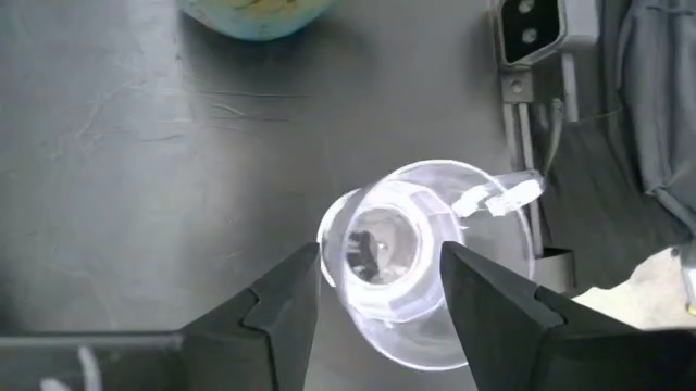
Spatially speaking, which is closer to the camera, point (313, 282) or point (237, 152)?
point (313, 282)

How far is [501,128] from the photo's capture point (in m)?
0.241

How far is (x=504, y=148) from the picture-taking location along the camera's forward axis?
242 mm

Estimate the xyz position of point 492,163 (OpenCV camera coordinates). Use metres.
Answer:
(0.097, -0.024, 0.241)

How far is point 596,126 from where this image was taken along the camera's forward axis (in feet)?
1.818

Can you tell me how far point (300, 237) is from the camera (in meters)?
0.207

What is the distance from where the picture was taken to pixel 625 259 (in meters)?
0.578

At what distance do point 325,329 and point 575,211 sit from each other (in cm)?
49.9

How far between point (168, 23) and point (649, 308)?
186.3 cm

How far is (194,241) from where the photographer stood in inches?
7.54

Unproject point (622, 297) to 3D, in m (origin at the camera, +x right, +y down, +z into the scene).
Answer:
(1.085, 0.391, 1.392)

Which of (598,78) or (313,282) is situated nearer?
(313,282)

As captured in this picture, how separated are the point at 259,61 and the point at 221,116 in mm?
39

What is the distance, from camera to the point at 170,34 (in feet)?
0.622

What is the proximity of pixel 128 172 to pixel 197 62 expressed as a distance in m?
0.070

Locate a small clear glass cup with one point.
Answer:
(397, 255)

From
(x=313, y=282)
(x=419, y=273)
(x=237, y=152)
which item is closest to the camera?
(x=313, y=282)

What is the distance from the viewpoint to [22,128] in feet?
0.562
